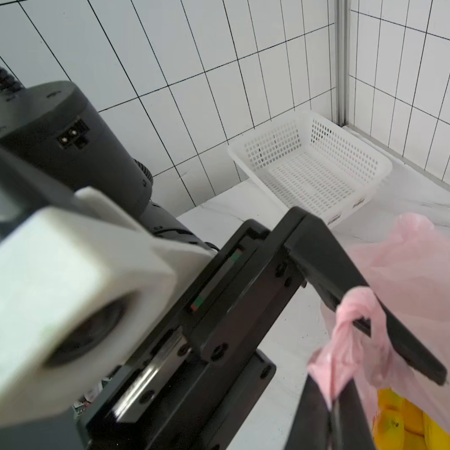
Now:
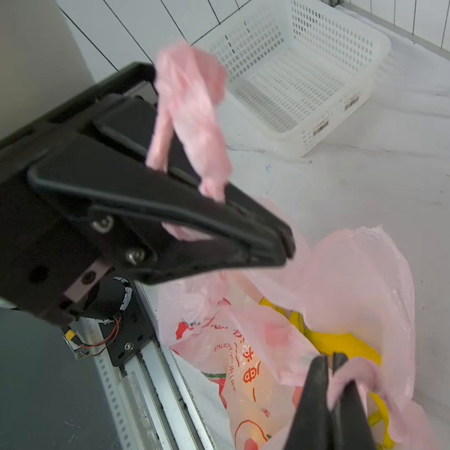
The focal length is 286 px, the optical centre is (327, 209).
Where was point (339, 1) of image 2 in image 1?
[345, 122]
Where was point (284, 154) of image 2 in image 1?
hidden
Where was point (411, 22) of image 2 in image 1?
[402, 148]
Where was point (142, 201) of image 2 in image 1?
moved
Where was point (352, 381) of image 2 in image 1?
on the gripper
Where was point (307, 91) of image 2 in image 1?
[319, 187]
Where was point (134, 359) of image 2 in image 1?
hidden
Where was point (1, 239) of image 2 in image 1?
moved
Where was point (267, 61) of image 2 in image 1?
[286, 159]
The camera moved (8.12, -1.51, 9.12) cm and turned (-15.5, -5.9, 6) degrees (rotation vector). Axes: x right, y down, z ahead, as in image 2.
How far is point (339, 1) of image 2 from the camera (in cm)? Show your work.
Match in image 1: (345, 122)
Lens distortion: small, but non-square pixels can throw off triangulation
Depth by eye ≈ 77.5 cm
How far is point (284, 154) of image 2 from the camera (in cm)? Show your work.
Match in image 1: hidden, so can't triangulate
Depth by eye ≈ 54.4 cm
